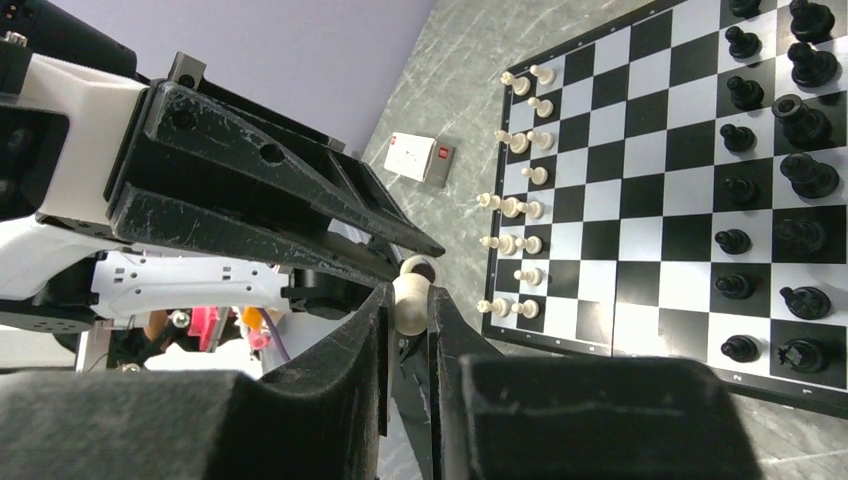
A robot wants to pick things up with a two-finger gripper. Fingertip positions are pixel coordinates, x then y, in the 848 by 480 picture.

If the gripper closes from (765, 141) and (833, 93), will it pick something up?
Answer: Yes

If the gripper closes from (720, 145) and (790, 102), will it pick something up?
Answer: No

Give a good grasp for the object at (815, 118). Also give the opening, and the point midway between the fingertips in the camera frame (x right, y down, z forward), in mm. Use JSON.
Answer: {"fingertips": [[762, 143], [839, 91]], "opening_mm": 40, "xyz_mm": [208, -67, 243]}

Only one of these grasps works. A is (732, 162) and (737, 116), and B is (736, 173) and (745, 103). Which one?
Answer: A

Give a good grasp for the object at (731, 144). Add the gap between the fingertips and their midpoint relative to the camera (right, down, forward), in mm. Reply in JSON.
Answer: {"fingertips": [[735, 166], [737, 111]], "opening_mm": 36, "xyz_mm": [190, -62, 268]}

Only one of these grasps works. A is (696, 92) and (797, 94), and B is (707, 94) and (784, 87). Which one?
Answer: B

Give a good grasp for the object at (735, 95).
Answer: [[719, 98], [769, 84]]

